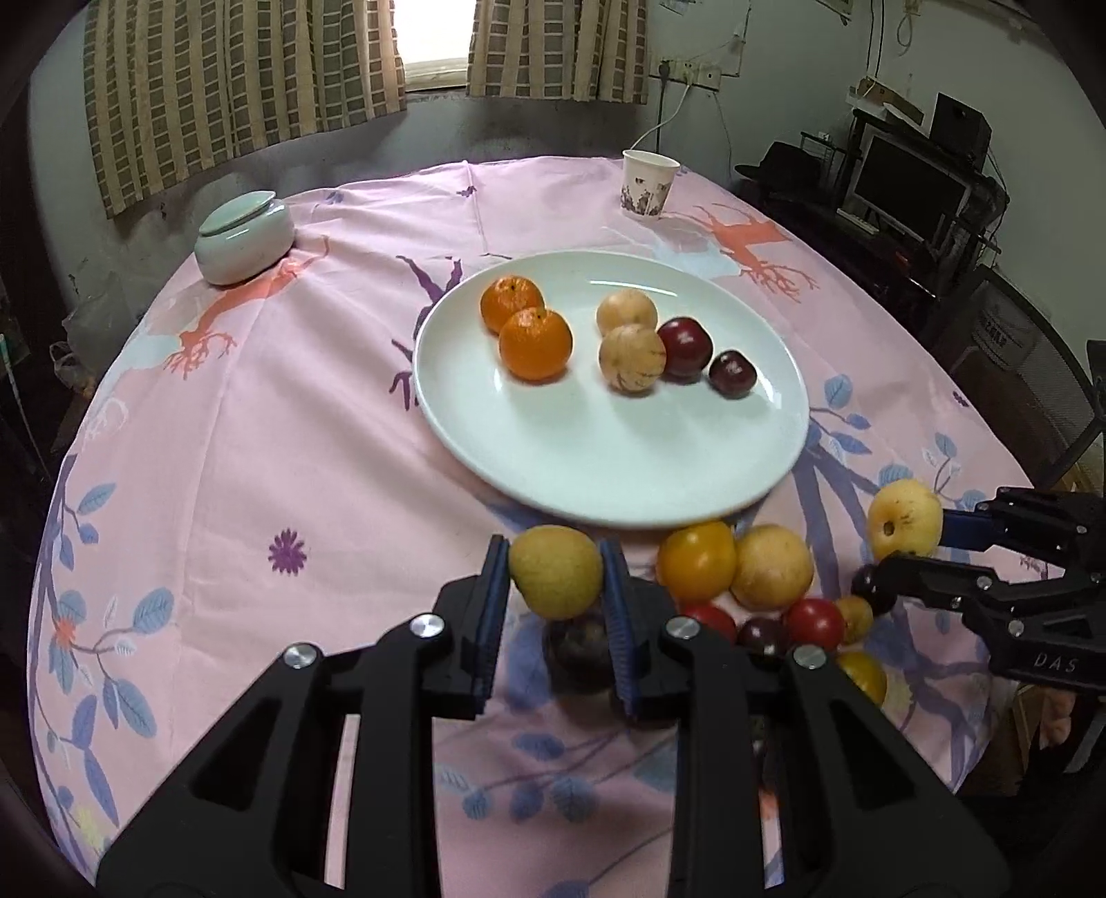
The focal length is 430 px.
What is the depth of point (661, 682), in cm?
6.7
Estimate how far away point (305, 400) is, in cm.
25.9
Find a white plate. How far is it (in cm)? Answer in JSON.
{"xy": [670, 456], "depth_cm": 23.9}
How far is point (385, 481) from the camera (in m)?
0.23
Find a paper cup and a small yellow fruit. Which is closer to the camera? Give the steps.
Paper cup: at (647, 173), depth ≈ 42.4 cm
Small yellow fruit: at (554, 562), depth ≈ 10.8 cm
Comparison: 10.8 < 42.4
Closer to the camera: small yellow fruit
